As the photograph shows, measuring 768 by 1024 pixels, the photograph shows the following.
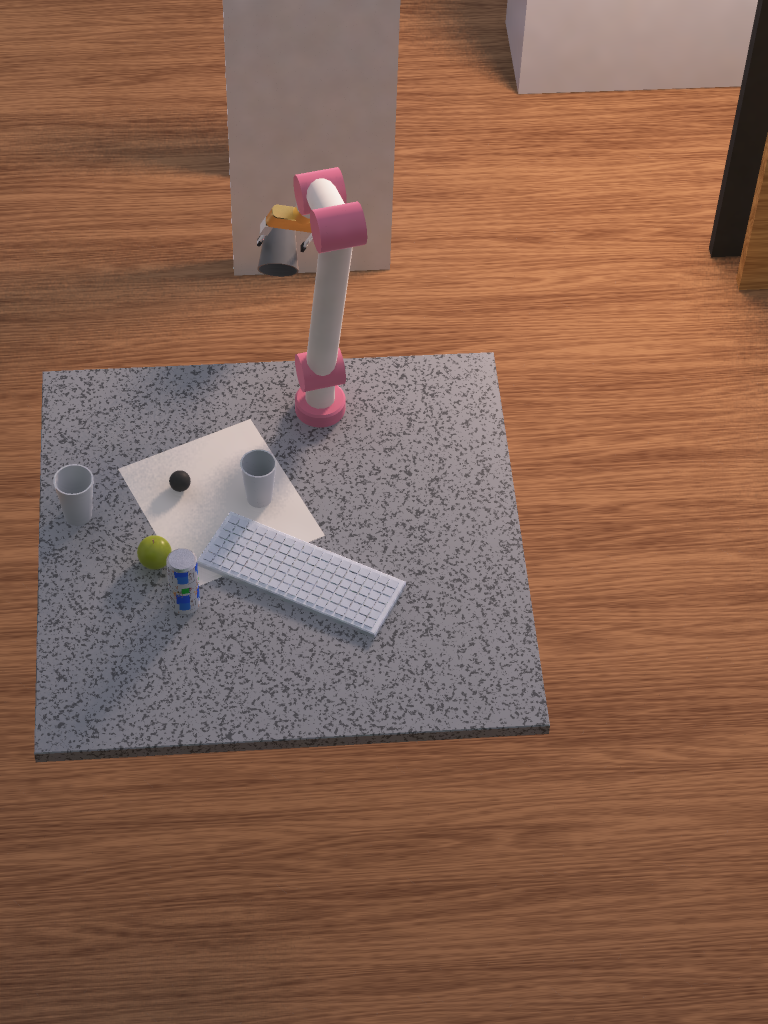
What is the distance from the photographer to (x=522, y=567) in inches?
155.48

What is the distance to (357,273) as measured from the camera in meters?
5.526

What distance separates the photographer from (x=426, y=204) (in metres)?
5.688

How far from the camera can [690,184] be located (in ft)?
18.898

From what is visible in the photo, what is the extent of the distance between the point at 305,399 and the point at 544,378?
4.277 feet

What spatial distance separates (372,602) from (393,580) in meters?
0.062

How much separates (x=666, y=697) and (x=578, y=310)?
3.824 ft

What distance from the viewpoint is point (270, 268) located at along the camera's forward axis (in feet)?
13.957

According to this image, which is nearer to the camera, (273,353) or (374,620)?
(374,620)

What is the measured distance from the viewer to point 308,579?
12.791ft

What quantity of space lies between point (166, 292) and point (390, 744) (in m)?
1.440

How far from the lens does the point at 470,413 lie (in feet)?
13.697

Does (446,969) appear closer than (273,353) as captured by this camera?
Yes

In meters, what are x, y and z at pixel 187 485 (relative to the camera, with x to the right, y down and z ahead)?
(-0.363, -0.049, 4.017)

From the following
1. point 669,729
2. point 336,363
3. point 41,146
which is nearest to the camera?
point 336,363

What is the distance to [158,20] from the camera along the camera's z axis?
240.96 inches

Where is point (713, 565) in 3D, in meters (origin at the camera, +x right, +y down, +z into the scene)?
(0.754, 0.123, 4.978)
